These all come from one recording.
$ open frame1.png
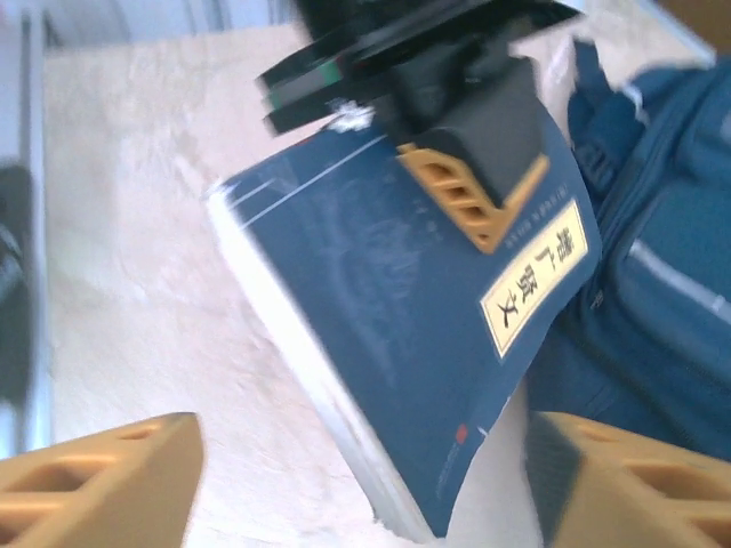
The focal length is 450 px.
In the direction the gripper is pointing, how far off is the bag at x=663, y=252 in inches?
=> ~7.9in
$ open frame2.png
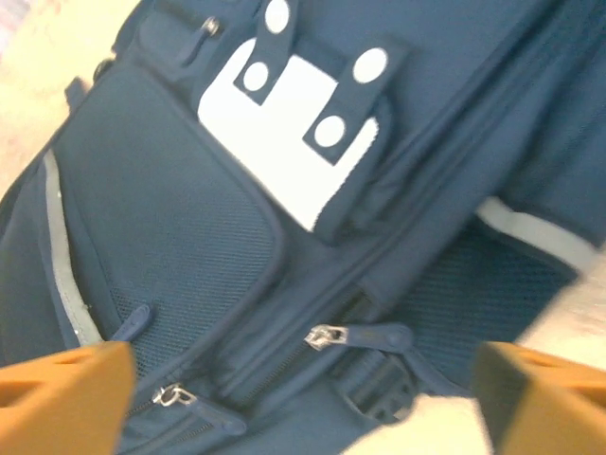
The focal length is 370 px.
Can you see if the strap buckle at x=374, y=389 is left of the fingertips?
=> no
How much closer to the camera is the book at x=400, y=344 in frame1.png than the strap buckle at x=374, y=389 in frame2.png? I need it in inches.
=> 0.9in
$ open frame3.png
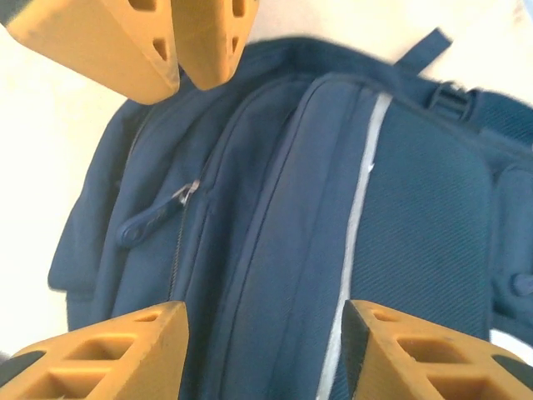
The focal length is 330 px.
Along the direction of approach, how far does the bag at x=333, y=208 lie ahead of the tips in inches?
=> ~3.4in
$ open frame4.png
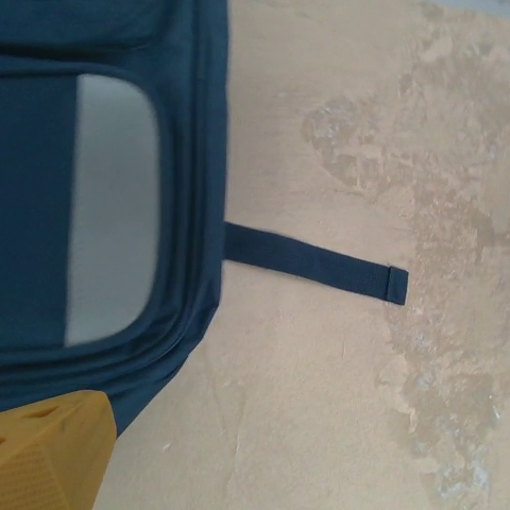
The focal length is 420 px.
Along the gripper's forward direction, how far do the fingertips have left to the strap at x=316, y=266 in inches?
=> ~6.8in
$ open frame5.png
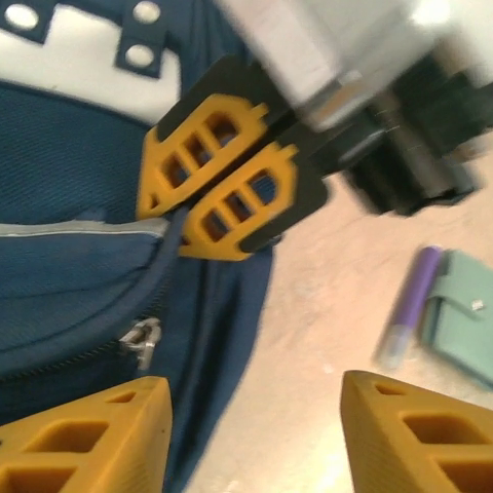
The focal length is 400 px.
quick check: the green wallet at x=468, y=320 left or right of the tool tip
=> right
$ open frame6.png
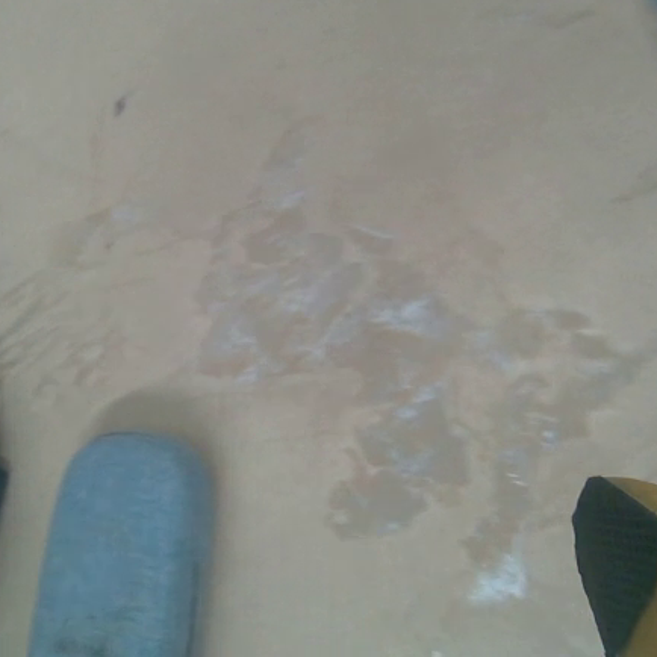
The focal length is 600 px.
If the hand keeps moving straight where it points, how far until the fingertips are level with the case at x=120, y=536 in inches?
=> ~3.2in
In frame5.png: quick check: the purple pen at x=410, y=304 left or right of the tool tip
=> right
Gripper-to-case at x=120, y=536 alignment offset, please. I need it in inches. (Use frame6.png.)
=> left by 2.3in, down by 4.0in
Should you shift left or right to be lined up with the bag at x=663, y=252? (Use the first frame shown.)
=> right
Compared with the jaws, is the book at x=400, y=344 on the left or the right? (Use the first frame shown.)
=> right
